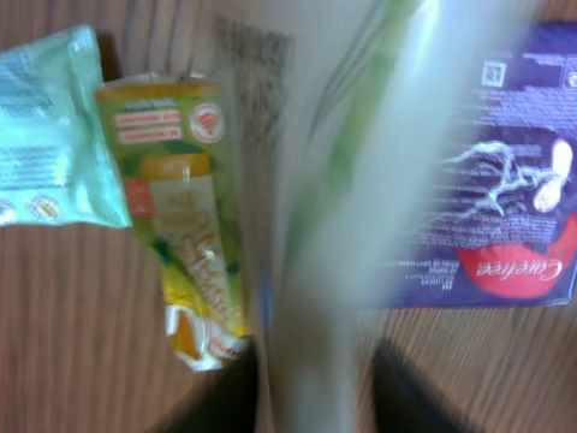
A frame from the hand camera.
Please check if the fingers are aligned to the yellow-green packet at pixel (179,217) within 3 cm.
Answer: No
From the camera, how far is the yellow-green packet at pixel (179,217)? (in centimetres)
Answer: Approximately 15.3 cm
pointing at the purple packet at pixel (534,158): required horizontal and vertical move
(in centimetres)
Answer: 8.9 cm to the right and 2.6 cm up
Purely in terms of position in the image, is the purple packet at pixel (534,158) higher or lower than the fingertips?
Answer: Higher
